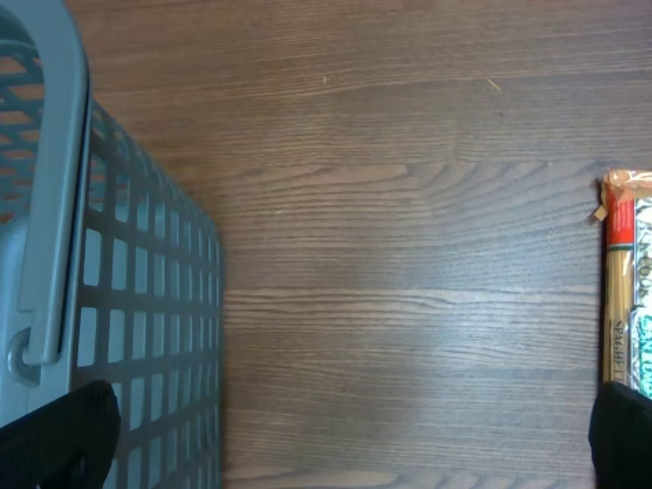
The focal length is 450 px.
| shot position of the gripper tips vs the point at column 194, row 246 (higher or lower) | lower |
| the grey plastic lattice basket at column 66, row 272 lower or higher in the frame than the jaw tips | higher |
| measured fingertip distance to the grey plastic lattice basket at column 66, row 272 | 0.125 m |
